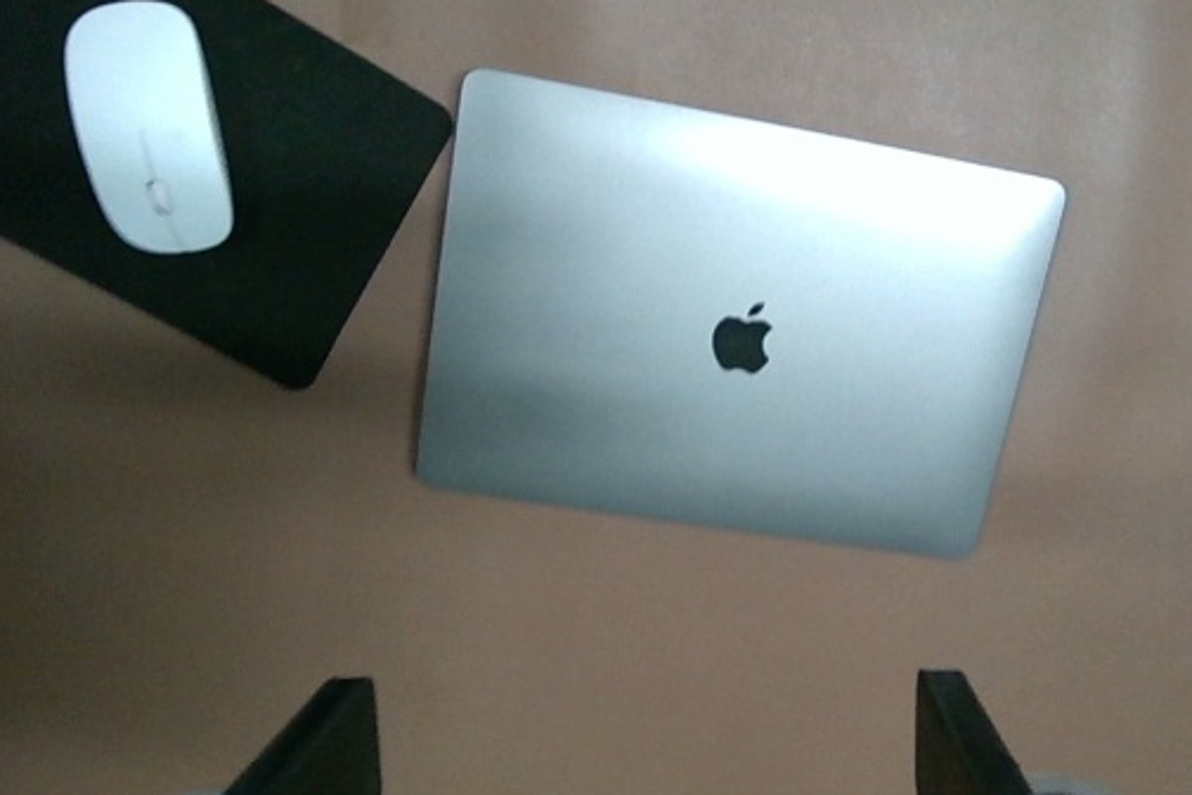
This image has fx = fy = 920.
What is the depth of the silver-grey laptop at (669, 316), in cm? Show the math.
True size: about 30.5 cm
Opposite edges: (437, 273), (1019, 381)
Apparent size = sqrt((1019 - 437)^2 + (381 - 273)^2) = 592 px
Distance from the camera = focal length * true size / apparent size = 920 * 30.5 / 592 = 47.4 cm
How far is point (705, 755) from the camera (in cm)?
52.8
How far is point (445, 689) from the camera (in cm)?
50.4
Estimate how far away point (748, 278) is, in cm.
46.1
